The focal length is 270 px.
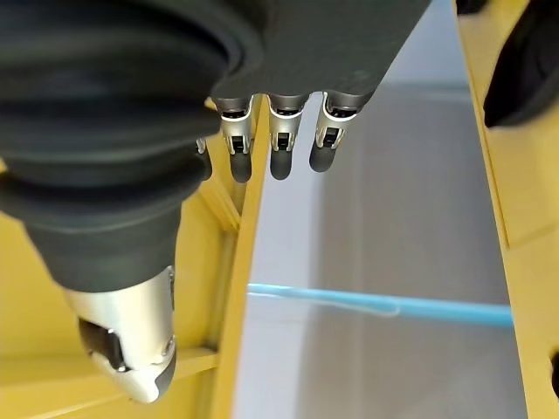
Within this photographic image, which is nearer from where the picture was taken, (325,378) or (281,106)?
(281,106)

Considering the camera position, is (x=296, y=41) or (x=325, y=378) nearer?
(x=296, y=41)

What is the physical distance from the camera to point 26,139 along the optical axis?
46mm

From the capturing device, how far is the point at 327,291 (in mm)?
717

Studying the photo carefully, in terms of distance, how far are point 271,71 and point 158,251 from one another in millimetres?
60

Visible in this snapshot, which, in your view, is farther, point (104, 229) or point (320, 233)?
point (320, 233)

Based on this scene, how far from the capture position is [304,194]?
81.5 cm

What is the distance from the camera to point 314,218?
788 millimetres

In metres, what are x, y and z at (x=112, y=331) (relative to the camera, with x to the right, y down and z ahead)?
(-0.047, 0.033, 0.085)

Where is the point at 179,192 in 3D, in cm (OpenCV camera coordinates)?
(-2.1, -0.7, 6.6)

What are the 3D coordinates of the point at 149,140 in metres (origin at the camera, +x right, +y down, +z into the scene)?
(-0.022, -0.015, 0.052)

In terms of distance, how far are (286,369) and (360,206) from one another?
1.549 ft

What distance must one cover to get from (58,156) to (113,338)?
6.2 cm

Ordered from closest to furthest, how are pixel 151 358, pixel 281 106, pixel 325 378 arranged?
pixel 151 358 → pixel 281 106 → pixel 325 378

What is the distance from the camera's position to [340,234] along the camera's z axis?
76.4 centimetres

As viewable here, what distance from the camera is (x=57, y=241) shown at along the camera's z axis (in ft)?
0.215

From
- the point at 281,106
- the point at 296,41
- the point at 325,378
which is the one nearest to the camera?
the point at 296,41

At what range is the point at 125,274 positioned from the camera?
74 mm

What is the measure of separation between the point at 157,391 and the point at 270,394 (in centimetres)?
65.8

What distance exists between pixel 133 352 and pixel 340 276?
0.686 metres

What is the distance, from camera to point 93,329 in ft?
0.280

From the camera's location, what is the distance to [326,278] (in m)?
0.730

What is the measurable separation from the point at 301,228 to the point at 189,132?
0.736 m
